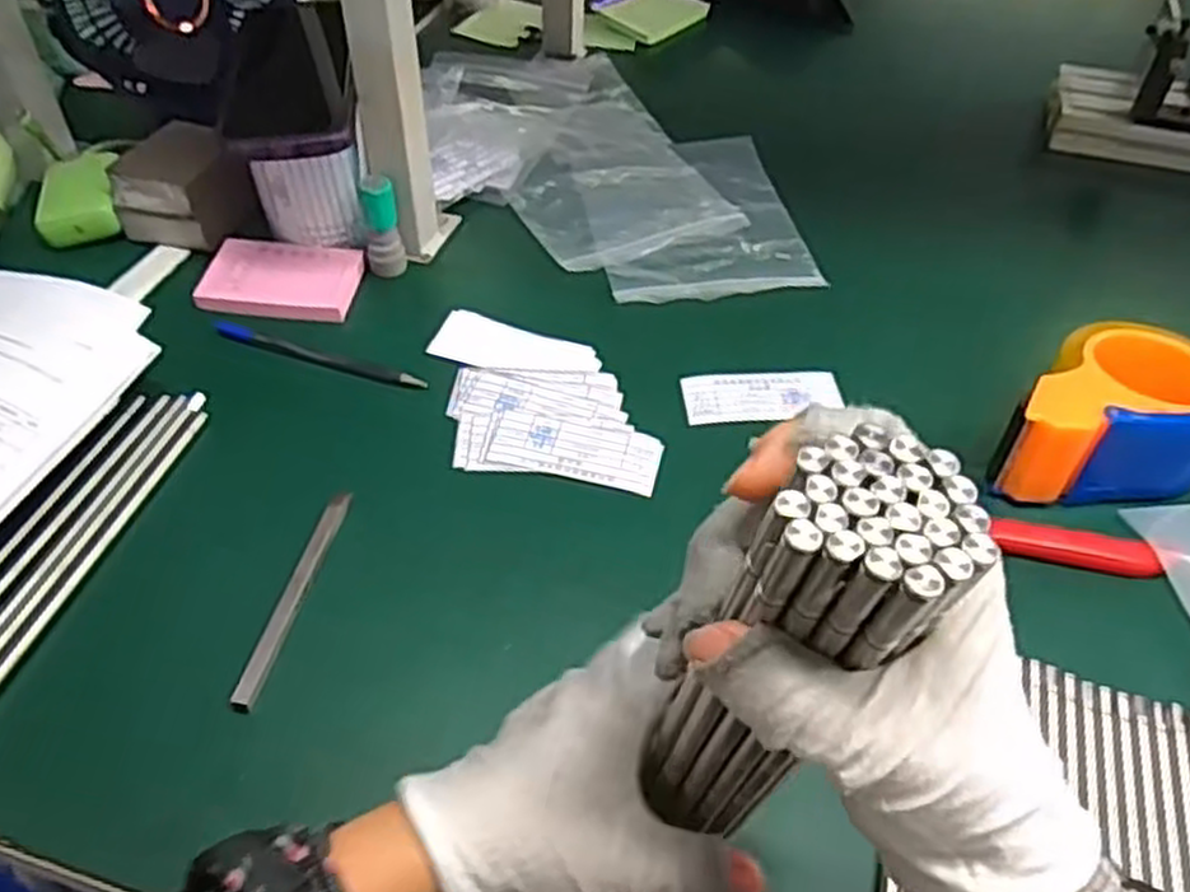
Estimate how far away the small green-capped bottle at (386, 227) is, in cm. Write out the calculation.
Edge pixels: (370, 176), (390, 279)
Actual size ≈ 7.0 cm
Apparent size = sqrt((390 - 370)^2 + (279 - 176)^2) = 105 px
Focal length ≈ 940 px
Depth = focal length * actual size / apparent size = 940 * 7.0 / 105 = 62.7 cm
